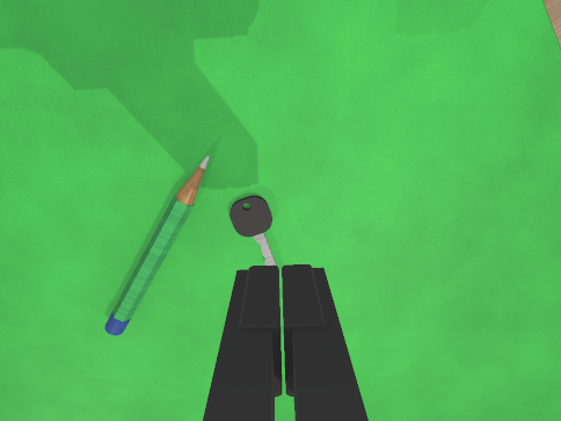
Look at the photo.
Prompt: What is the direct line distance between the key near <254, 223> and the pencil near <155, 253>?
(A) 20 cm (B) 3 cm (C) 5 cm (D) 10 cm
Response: (C)

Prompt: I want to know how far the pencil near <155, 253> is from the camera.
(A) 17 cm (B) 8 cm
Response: (A)

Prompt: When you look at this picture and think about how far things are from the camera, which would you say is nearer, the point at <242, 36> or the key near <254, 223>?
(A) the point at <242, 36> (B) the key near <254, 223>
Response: (A)

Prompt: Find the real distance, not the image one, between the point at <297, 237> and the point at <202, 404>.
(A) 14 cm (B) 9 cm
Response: (A)

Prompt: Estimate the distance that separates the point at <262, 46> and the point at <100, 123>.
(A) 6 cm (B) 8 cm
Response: (B)

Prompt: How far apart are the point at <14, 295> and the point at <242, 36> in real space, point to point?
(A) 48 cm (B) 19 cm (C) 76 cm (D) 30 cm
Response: (B)

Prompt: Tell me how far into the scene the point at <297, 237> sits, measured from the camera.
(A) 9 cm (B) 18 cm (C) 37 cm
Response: (B)

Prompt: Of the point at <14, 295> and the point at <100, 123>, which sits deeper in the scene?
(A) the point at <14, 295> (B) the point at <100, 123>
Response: (A)

